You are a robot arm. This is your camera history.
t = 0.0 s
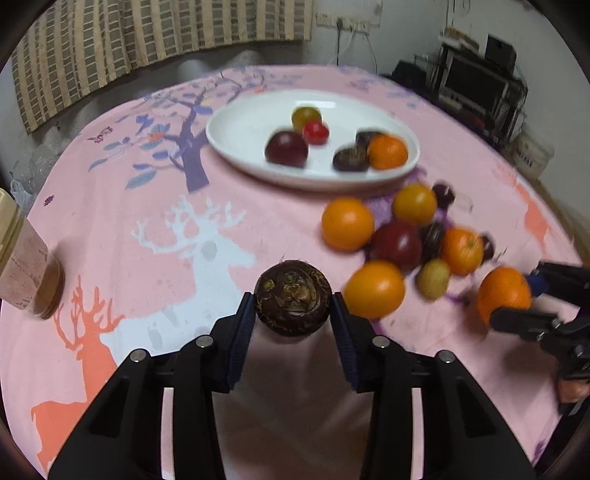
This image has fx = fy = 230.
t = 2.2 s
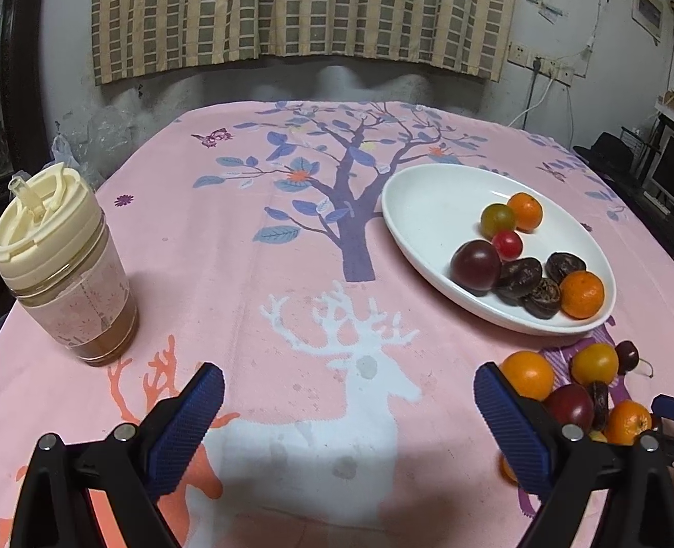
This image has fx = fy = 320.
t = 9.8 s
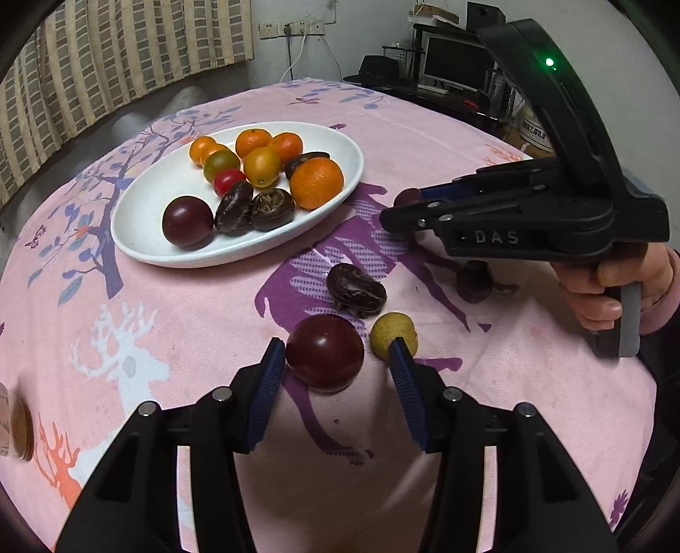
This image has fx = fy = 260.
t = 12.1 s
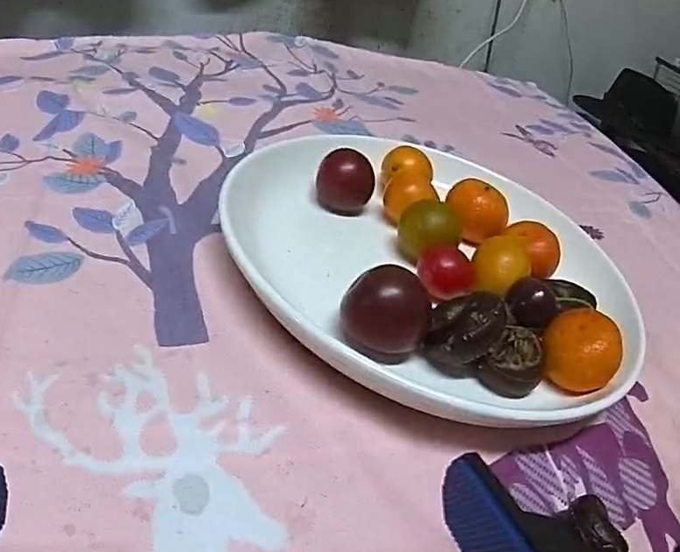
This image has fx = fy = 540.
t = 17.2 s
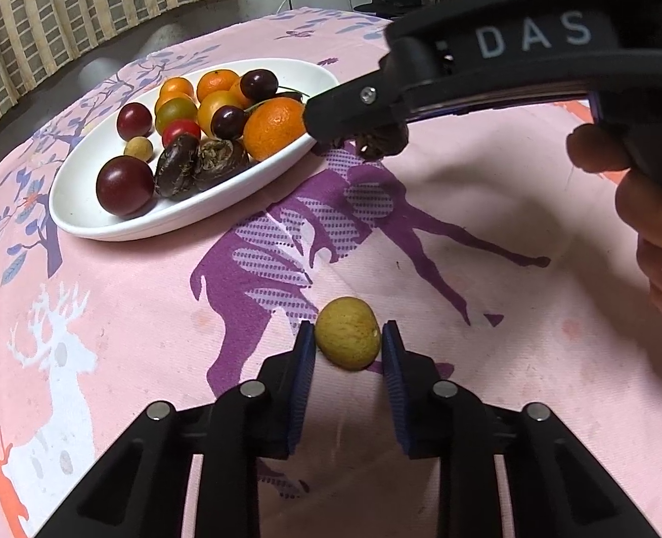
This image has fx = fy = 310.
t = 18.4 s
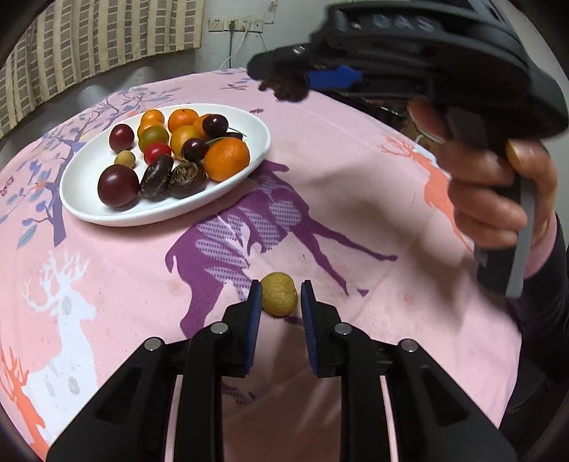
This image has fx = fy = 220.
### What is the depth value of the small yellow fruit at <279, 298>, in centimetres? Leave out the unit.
12.4

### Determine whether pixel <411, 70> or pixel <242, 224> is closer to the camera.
pixel <411, 70>

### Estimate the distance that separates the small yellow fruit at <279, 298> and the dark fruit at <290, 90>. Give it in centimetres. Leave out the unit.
12.5

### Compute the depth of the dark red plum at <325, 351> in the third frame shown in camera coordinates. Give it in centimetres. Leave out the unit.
11.0

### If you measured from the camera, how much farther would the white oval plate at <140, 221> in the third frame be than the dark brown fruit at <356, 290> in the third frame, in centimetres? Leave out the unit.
6.2

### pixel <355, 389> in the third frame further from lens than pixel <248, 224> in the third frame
no

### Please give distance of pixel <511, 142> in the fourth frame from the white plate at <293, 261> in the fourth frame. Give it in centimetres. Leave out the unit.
37.9

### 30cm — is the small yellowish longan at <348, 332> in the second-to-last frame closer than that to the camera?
yes

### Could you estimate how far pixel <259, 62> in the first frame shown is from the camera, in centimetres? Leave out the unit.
82.1

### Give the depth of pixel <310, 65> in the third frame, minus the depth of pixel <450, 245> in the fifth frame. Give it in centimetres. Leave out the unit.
78.1

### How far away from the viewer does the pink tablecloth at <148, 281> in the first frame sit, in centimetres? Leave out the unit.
14.6

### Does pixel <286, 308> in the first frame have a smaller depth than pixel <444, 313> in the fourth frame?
yes

